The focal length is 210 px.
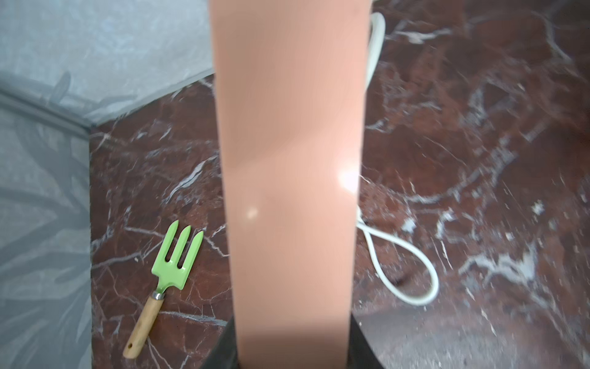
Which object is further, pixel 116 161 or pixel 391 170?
pixel 116 161

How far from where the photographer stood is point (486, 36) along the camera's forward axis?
327 millimetres

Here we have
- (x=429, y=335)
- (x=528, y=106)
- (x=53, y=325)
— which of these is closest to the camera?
(x=429, y=335)

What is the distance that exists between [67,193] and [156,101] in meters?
0.249

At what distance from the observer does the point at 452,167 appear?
0.297 m

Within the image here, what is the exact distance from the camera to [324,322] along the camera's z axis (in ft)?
0.181

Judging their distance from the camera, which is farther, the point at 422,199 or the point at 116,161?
the point at 116,161

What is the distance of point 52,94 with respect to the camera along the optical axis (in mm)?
392

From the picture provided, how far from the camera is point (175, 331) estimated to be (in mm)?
323

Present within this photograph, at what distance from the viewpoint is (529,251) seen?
0.259 metres

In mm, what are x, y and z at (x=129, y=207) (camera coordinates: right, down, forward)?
(-309, 43, 388)

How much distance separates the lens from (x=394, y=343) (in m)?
0.266

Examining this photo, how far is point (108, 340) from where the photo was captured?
1.119 feet

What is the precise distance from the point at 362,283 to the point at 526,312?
0.622 ft

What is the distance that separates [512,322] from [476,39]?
38.3 centimetres

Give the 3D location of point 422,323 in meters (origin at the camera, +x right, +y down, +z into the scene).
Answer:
(0.166, 0.169, 0.265)

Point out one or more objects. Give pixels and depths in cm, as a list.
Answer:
- green garden fork [174,261]: 34.2 cm

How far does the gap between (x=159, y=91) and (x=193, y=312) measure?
41.1cm
